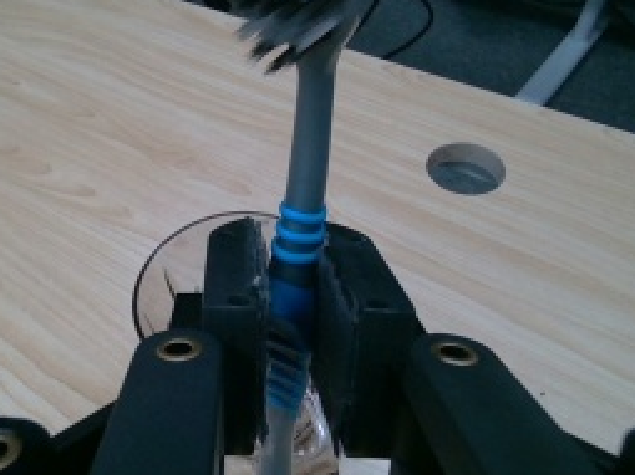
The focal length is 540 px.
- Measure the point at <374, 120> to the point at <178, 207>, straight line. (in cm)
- around 16.0 cm
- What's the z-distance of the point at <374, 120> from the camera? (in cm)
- around 41.2 cm
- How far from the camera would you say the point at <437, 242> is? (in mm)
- around 341 mm
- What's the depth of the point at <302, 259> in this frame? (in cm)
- around 9.4 cm
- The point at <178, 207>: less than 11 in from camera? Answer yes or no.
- no
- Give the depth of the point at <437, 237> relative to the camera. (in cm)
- around 34.3 cm
